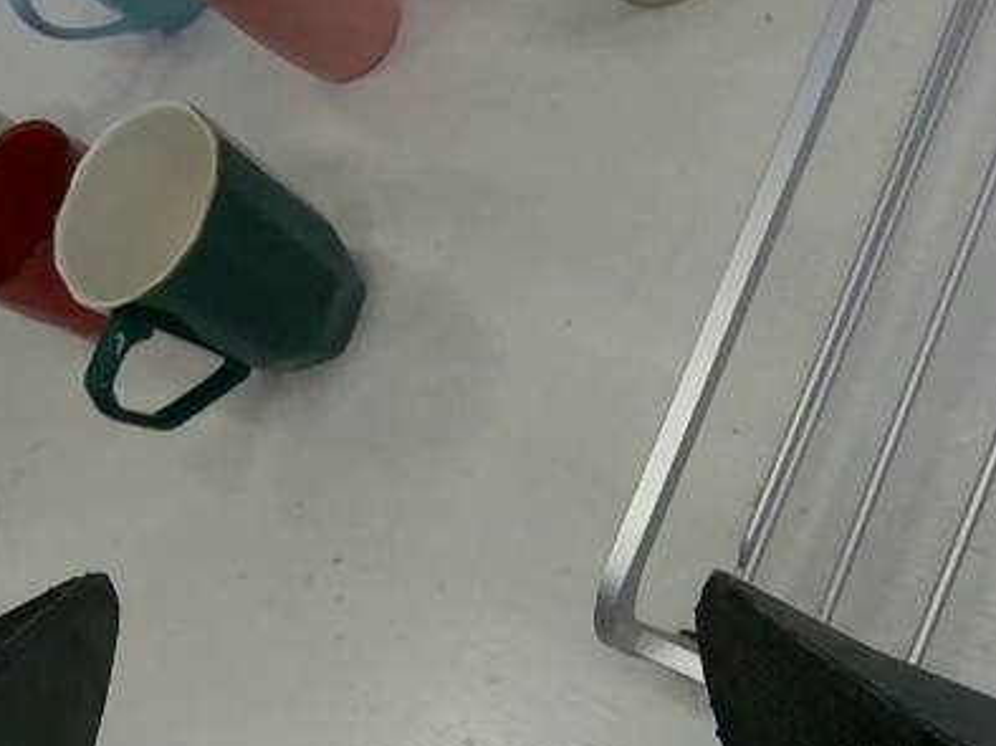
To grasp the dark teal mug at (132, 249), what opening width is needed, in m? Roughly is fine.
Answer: 0.10 m
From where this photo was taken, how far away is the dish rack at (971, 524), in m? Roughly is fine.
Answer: 0.29 m
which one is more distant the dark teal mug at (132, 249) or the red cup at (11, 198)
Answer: the red cup
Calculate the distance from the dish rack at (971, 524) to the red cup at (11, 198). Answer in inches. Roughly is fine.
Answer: 17 in
